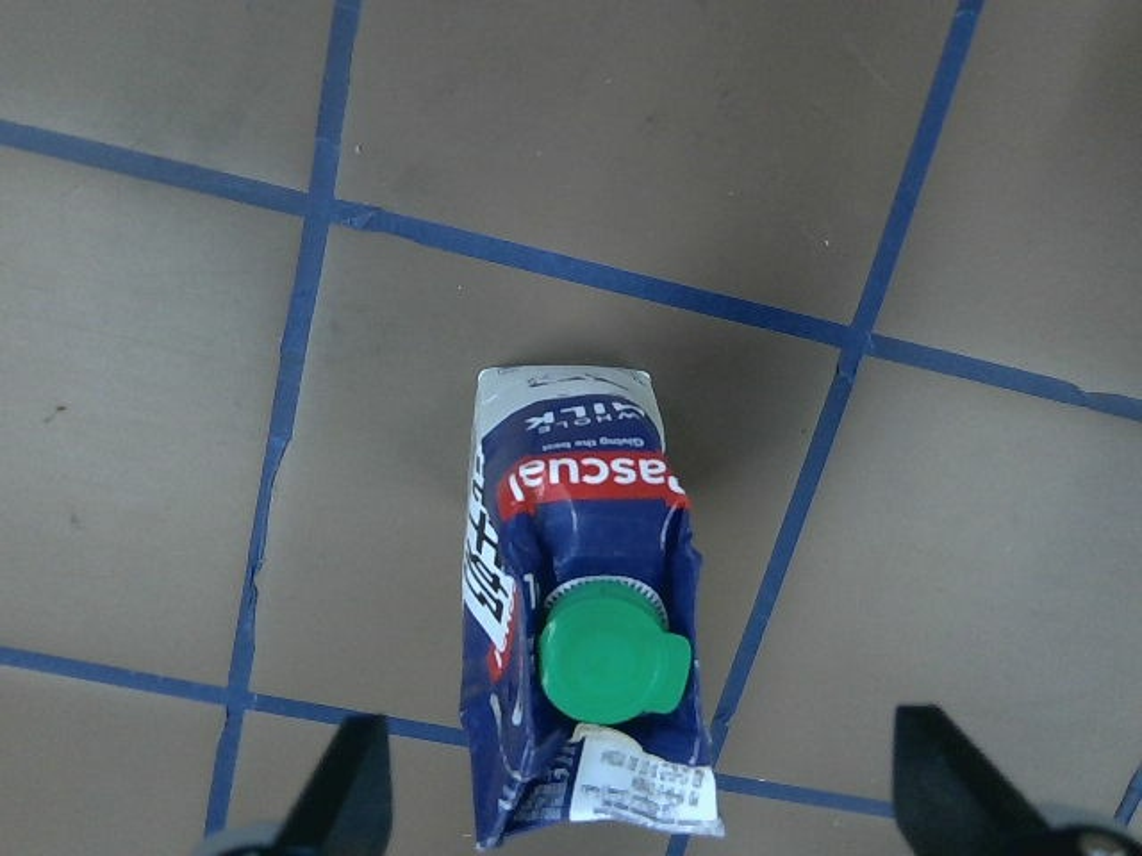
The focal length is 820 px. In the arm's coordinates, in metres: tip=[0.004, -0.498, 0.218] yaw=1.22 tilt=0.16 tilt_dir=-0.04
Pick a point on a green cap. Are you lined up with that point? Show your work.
Green cap: at (612, 667)
Going straight down, the gripper lands at: (622, 659)
Gap right in the picture: about -0.002 m
Gap up in the picture: about -0.002 m
Picture right, in the arm's axes = (cos(yaw), sin(yaw)) = (cos(1.22), sin(1.22)) = (0.344, 0.939)
Picture up, in the arm's axes = (-sin(yaw), cos(yaw)) = (-0.939, 0.344)
Move = gap right * picture right + gap up * picture up = -0.002 * (0.344, 0.939) + (-0.002) * (-0.939, 0.344) = (0.001, -0.003) m
Goal = tip + move = (0.004, -0.498) + (0.001, -0.003) = (0.005, -0.501) m
Length of the move = sqrt(0.001^2 + (-0.003)^2) = 0.003 m
Lined up (within 0.02 m)? 0.003 < 0.02, so yes
